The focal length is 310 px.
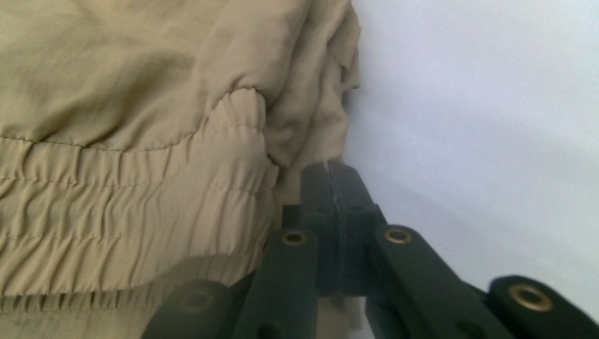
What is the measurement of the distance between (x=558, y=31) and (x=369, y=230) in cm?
18.8

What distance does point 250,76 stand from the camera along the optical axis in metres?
0.11

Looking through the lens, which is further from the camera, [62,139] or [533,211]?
[62,139]

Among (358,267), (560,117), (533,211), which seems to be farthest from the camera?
(560,117)

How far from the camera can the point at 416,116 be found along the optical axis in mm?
153

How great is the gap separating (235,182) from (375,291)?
5.3cm

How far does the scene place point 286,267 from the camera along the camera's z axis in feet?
0.20

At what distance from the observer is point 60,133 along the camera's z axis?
147 millimetres

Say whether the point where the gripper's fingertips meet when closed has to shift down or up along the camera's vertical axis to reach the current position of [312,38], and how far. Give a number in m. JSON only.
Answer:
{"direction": "up", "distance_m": 0.066}

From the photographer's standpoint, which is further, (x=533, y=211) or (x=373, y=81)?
(x=373, y=81)

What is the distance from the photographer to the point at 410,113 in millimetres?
153

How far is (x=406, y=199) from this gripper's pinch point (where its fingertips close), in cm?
4.3

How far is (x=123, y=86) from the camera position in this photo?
0.505ft

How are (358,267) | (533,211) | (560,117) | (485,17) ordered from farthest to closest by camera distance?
(485,17) → (560,117) → (533,211) → (358,267)

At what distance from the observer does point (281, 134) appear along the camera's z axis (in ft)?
0.39

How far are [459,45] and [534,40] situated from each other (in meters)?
0.04

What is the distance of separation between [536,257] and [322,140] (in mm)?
95

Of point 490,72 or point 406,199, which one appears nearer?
point 406,199

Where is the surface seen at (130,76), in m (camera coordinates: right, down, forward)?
(-0.086, -0.048, 0.155)

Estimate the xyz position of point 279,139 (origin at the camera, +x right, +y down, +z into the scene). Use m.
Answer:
(-0.007, -0.012, 0.119)

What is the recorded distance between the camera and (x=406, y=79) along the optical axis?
16.4cm

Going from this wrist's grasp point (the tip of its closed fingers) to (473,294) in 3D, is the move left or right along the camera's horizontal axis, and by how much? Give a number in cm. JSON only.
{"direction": "right", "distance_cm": 2.2}

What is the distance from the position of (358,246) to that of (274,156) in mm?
54

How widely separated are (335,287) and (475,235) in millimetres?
76

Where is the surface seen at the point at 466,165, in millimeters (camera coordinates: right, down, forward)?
(76, -2, 138)

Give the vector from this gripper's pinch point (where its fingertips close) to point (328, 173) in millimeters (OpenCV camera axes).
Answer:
(1, -7, -13)

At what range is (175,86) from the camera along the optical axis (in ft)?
0.52
